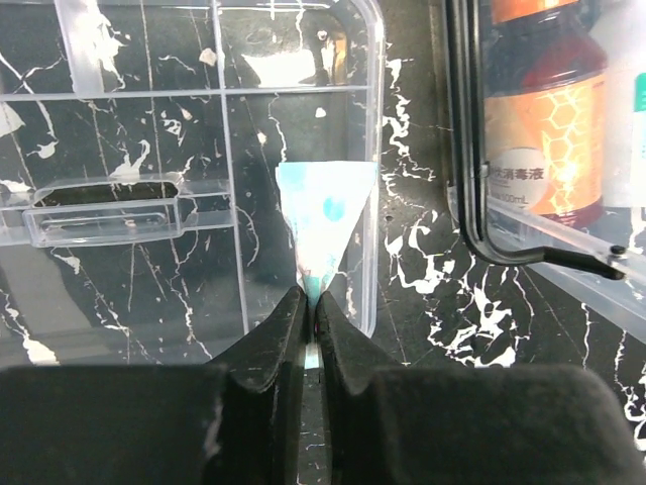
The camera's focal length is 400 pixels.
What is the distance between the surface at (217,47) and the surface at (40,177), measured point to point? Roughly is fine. 9 centimetres.
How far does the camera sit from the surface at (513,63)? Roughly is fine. 15 centimetres.
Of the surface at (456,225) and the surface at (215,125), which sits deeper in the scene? The surface at (456,225).
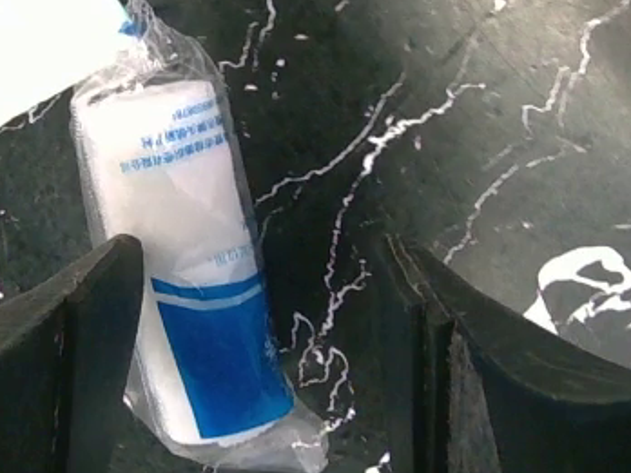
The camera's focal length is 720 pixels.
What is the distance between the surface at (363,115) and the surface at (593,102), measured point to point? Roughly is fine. 5 centimetres.
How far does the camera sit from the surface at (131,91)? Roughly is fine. 15 centimetres.
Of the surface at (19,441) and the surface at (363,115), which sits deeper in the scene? The surface at (363,115).
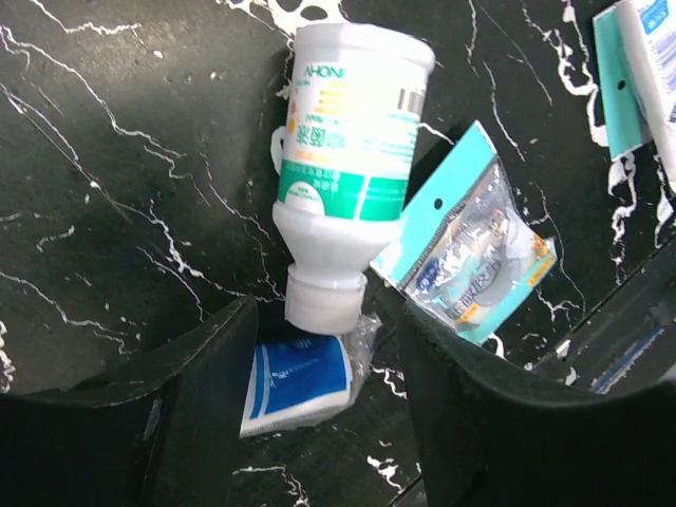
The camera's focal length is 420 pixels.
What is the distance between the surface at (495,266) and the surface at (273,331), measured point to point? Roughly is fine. 11 centimetres.
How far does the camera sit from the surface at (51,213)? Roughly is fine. 13 centimetres.
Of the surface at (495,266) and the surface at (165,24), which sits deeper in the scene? The surface at (495,266).
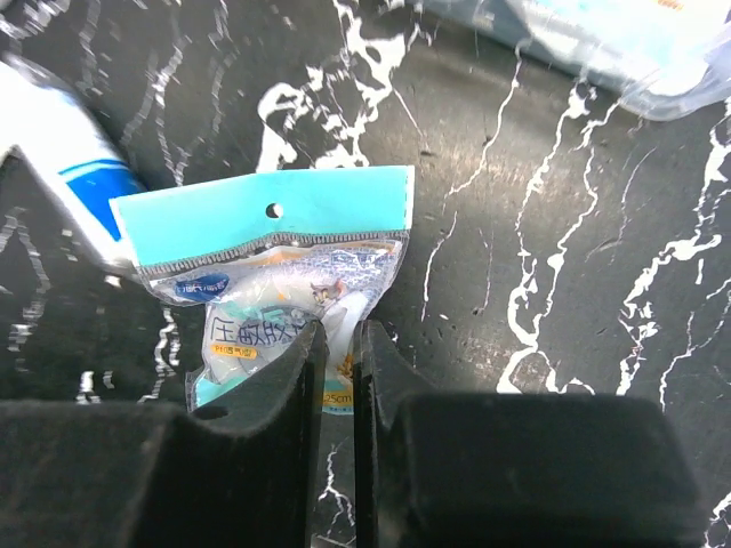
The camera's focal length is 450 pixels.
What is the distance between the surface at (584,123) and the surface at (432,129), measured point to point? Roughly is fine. 7 centimetres.
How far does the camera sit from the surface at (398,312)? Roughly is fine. 22 centimetres.
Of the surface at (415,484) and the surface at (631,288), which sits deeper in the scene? The surface at (631,288).
